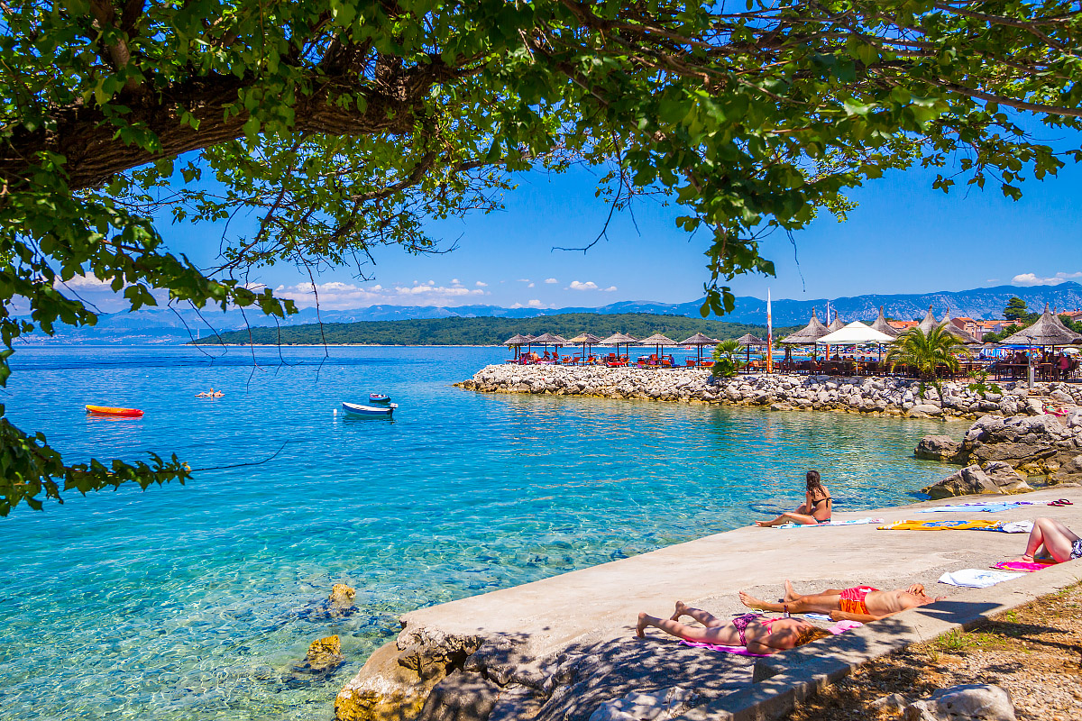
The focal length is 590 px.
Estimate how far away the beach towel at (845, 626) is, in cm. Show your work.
Endpoints: (830, 633), (860, 622)
Real span: about 22.9 cm
Apparent span = sqrt((860 - 830)^2 + (633 - 622)^2) = 32 px
Distance = focal length * real span / apparent span = 590 * 22.9 / 32 = 422.2 cm
